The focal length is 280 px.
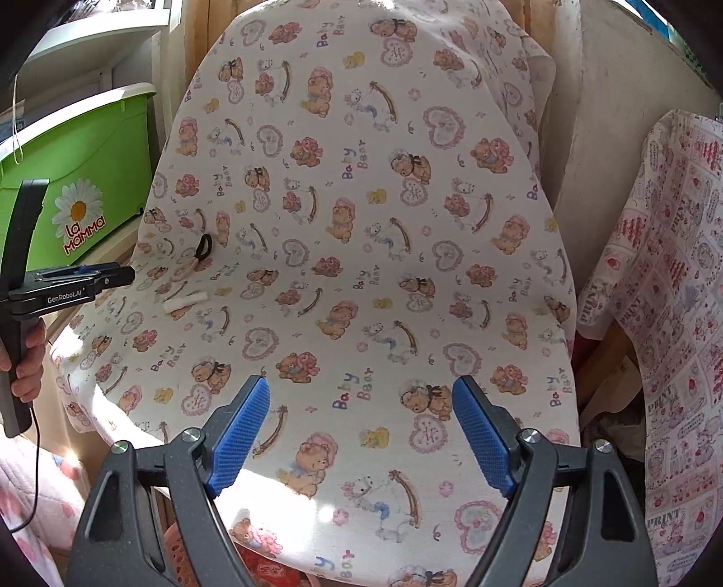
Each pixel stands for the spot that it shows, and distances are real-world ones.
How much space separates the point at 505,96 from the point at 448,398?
34.4 cm

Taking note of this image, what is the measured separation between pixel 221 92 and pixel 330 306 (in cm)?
26.2

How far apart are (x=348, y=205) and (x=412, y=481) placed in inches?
9.41

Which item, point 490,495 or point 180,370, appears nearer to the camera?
point 490,495

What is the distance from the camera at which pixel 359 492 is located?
0.443 feet

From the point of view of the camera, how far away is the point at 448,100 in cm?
16.3

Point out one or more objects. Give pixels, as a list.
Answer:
- pink trash basket [181,555]
- hair tie [205,246]

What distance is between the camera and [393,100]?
177 millimetres

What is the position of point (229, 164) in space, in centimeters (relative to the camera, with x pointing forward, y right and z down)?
(26.2, -15.1, -16.0)

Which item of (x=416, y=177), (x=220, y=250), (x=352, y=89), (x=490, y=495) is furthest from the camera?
(x=220, y=250)

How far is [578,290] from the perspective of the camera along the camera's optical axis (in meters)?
0.341

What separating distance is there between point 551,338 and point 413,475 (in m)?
0.183

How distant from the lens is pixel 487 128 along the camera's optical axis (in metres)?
0.166

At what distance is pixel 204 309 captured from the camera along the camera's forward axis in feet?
0.815

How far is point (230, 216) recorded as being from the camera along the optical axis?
30.7cm

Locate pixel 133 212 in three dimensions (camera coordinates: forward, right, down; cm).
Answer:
(39.3, -46.0, -18.5)

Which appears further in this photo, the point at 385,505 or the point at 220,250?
the point at 220,250

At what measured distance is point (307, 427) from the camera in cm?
16.7
